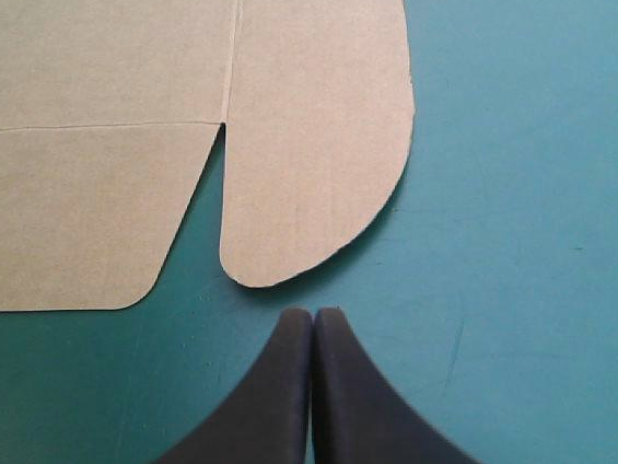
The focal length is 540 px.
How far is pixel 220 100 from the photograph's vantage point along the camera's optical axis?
27.4 centimetres

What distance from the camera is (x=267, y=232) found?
244 millimetres

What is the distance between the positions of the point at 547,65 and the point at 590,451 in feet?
0.582

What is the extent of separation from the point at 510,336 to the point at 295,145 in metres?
0.127

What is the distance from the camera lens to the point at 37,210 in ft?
0.852

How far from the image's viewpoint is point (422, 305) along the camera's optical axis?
0.232m

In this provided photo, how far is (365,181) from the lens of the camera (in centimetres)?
24.9

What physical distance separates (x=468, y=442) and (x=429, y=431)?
0.499 feet

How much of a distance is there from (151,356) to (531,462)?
15.4 cm

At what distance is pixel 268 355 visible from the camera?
97 millimetres

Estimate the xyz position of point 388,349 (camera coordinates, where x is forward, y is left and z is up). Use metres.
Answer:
(0.226, -0.033, -0.048)

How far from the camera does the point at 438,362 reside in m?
0.223

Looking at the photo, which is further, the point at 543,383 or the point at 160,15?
the point at 160,15

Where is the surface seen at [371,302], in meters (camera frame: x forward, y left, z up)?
(0.234, -0.027, -0.030)

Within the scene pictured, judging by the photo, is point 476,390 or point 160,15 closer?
point 476,390

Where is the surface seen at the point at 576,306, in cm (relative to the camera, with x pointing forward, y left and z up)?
(22.6, -11.0, -3.1)

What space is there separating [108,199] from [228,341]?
0.298ft

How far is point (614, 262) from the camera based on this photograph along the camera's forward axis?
0.232 meters

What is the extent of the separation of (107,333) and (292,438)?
7.31 inches

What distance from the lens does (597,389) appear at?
0.214 meters
